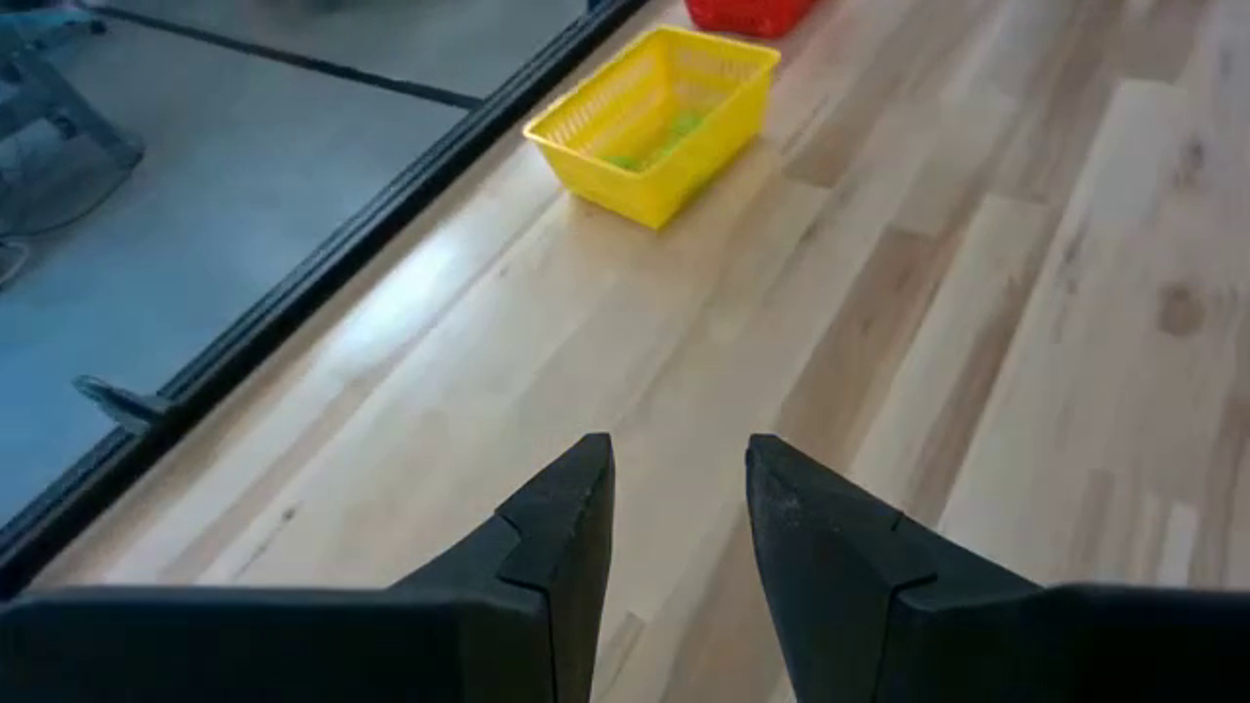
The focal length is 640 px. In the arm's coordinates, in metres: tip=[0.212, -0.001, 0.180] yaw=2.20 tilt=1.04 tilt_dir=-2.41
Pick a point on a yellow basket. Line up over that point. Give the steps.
Yellow basket: at (635, 137)
Spot straight below the gripper: (736, 697)
Offset right in the picture ≈ -0.037 m
Offset up in the picture ≈ 0.387 m
Picture right, in the arm's axes = (cos(yaw), sin(yaw)) = (cos(2.20), sin(2.20)) = (-0.589, 0.808)
Picture up, in the arm's axes = (-sin(yaw), cos(yaw)) = (-0.808, -0.589)
Move = offset right · picture right + offset up · picture up = -0.037 · (-0.589, 0.808) + 0.387 · (-0.808, -0.589) = (-0.291, -0.258) m
Target = tip + move = (0.212, -0.001) + (-0.291, -0.258) = (-0.079, -0.259) m
Length of the move = √((-0.291)² + (-0.258)²) = 0.389 m
Lined up before moving (within 0.02 m)? 0.389 ≥ 0.02, so no
